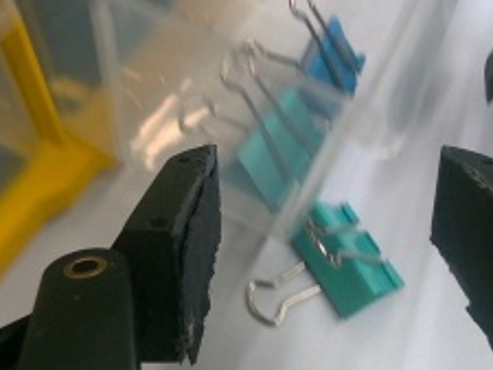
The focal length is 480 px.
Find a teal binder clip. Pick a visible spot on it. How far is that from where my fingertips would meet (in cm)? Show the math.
Where the fingertips would meet: pixel (330, 180), depth ≈ 11.2 cm
Teal binder clip: pixel (356, 276), depth ≈ 16.9 cm
Ahead = object depth - fingertip depth = 16.9 - 11.2 = 5.7 cm
Right of the fingertips ≈ 1.5 cm
Down from the fingertips ≈ 3.8 cm
Straight-line distance = sqrt(ahead^2 + right^2 + down^2) = sqrt(5.7^2 + 1.5^2 + 3.8^2) = 7.0 cm
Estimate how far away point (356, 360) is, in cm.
17.3
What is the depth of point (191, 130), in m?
0.14
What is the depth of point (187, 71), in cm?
12.1
